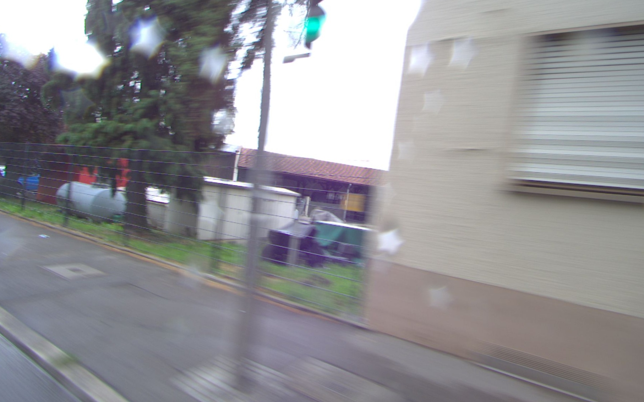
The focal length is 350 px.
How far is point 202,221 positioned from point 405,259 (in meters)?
9.08

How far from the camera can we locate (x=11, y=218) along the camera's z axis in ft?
29.1

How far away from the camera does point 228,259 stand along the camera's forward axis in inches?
323

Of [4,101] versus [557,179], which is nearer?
[557,179]

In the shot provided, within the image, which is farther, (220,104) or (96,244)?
(96,244)

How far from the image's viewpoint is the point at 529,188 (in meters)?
3.26

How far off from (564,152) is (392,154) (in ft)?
5.32

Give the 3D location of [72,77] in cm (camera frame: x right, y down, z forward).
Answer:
(-628, -299, 885)

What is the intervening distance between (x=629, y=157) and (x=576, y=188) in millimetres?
438

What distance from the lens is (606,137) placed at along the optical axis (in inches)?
119

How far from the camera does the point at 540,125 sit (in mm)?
3311

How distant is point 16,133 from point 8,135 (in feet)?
4.08

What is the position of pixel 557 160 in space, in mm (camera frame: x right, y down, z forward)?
(2130, -354, 3189)

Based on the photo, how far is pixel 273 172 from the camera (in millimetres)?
2612

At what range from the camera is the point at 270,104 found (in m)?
2.55

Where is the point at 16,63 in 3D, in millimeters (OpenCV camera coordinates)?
(-11784, -5077, 13577)

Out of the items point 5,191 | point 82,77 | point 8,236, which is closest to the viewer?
point 8,236

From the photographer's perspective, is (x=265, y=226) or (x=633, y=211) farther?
(x=633, y=211)

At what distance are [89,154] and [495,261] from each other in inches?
342

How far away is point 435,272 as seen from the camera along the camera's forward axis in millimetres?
3707

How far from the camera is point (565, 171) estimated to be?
315cm

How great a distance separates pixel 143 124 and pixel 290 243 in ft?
14.4

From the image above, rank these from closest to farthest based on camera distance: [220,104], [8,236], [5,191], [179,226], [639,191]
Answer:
[639,191] → [220,104] → [8,236] → [179,226] → [5,191]
